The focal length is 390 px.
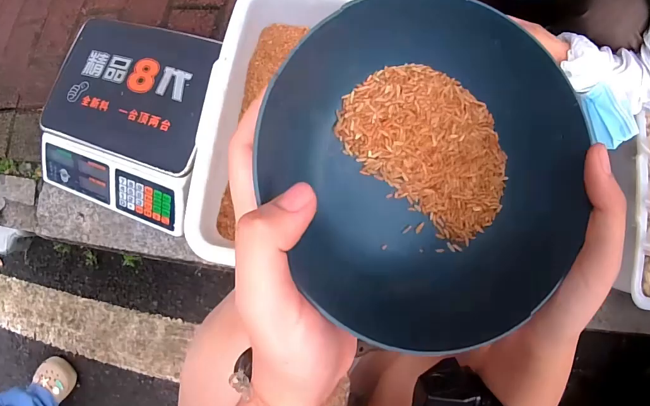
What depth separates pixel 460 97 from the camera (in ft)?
0.667

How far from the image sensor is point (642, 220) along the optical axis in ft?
1.654

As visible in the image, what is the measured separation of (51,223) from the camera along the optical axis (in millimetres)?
655

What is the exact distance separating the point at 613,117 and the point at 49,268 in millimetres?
1164

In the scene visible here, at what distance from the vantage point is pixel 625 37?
379 mm

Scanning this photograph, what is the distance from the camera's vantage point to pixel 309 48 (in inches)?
5.93

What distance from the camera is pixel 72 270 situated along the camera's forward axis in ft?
2.585

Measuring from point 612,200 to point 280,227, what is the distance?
13.7 centimetres

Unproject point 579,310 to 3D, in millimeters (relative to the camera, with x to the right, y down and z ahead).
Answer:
(117, 45, 144)

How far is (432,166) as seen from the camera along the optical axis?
207mm

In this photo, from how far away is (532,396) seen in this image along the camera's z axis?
0.174 metres

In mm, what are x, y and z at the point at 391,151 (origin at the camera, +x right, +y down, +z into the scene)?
(36, -29, 209)

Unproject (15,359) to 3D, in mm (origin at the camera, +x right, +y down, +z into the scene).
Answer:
(-851, 392, 742)

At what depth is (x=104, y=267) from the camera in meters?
0.781
